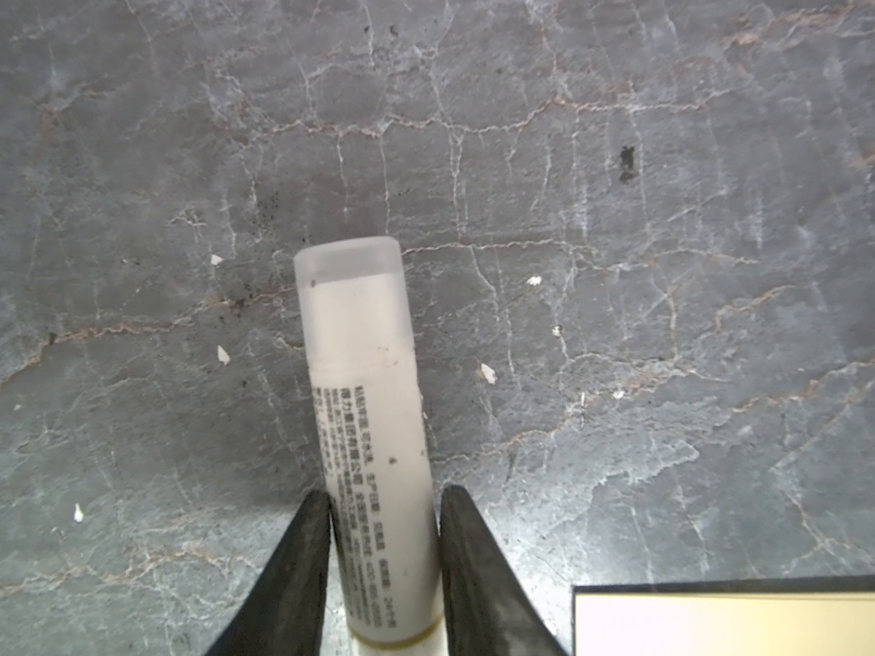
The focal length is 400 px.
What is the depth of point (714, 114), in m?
0.107
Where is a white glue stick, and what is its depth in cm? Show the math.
Location: (407, 581)
Edges: (323, 459), (425, 444)
Apparent size = sqrt((425 - 323)^2 + (459 - 444)^2) = 103 px
Physical size ≈ 2.3 cm
Depth = focal length * physical size / apparent size = 400 * 2.3 / 103 = 8.9 cm
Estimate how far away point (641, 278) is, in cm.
10.8
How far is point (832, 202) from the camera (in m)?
0.107
